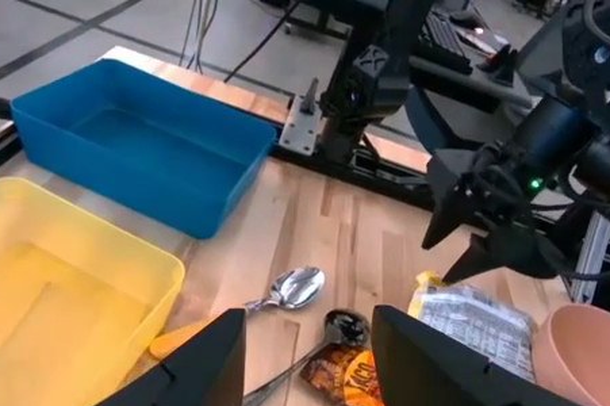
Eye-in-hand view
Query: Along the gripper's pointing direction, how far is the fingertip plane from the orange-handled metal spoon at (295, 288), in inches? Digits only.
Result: 12.2
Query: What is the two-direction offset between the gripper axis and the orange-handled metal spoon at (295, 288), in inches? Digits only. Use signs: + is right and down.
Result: [0.6, 5.4]
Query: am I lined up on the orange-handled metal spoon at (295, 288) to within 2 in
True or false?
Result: False
